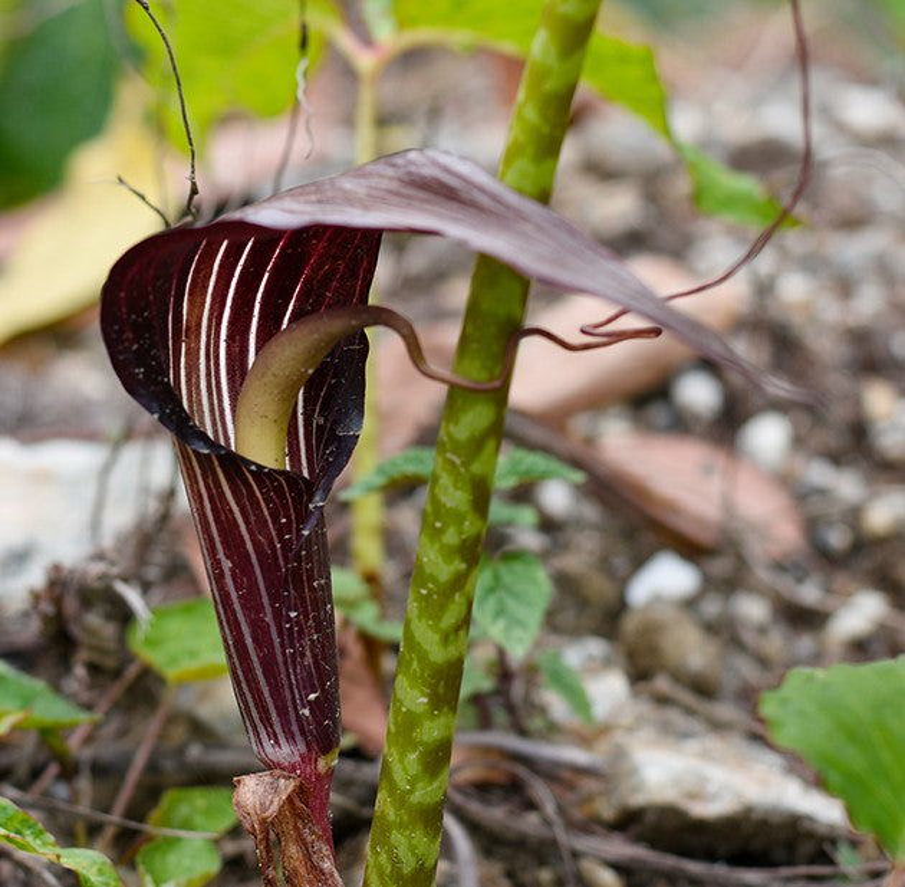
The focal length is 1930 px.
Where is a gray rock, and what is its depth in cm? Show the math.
Location: (714, 798)
Edge pixels: (611, 778), (846, 824)
Span in pixels = √((846 − 611)² + (824 − 778)²) = 239 px
Physical span ≈ 5.1 cm
Depth = focal length × physical span / span in pixels = 1930 × 5.1 / 239 = 41.2 cm
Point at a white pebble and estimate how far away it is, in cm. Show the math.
Location: (664, 581)
Edge pixels: (625, 591), (700, 571)
Span in pixels = √((700 − 625)² + (591 − 571)²) = 78 px
Physical span ≈ 2.0 cm
Depth = focal length × physical span / span in pixels = 1930 × 2.0 / 78 = 49.5 cm
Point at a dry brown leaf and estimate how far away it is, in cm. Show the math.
Location: (550, 364)
Edge pixels: (381, 407), (743, 306)
Span in pixels = √((743 − 381)² + (407 − 306)²) = 376 px
Physical span ≈ 11.1 cm
Depth = focal length × physical span / span in pixels = 1930 × 11.1 / 376 = 57.0 cm
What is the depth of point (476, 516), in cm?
30.2
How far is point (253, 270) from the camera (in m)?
0.30
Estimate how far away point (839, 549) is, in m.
0.53
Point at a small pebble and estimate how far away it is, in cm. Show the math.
Location: (671, 647)
Edge pixels: (621, 620), (721, 676)
Span in pixels = √((721 − 621)² + (676 − 620)²) = 115 px
Physical span ≈ 2.8 cm
Depth = focal length × physical span / span in pixels = 1930 × 2.8 / 115 = 47.0 cm
